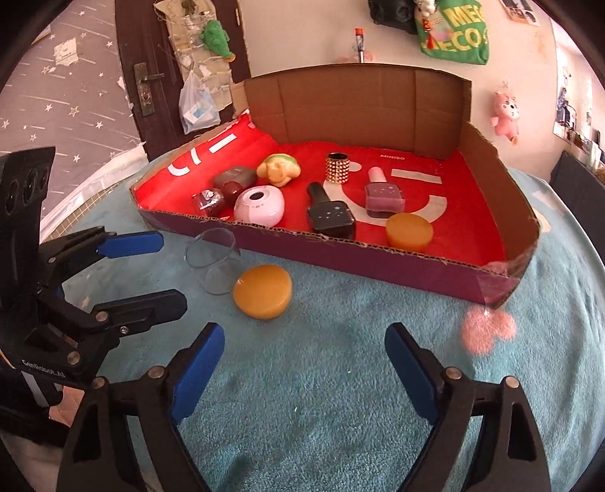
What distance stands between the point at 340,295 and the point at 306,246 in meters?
0.039

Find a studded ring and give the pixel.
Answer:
(337, 167)

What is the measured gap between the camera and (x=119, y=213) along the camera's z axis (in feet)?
1.018

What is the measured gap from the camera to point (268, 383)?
114 millimetres

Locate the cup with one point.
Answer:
(212,261)

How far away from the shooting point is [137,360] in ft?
0.409

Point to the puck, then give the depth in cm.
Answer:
(263,290), 13.9 cm

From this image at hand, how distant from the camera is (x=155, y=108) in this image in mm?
669

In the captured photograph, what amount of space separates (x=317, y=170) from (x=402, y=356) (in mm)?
244

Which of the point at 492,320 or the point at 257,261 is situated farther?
the point at 257,261

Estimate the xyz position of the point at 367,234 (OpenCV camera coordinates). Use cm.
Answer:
(5.2, -2.3, 18.2)

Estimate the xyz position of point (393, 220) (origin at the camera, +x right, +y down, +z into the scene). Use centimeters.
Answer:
(6.9, -3.2, 16.5)

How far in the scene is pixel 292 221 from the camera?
0.667 feet

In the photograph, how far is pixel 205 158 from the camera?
0.953ft

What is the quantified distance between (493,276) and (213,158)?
349mm

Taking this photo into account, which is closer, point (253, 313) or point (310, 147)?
point (253, 313)

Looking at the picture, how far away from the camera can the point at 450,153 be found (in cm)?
26.0

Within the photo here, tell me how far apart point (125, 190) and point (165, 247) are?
0.357m

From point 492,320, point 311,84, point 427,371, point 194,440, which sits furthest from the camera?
point 311,84

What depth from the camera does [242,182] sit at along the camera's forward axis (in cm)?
25.2
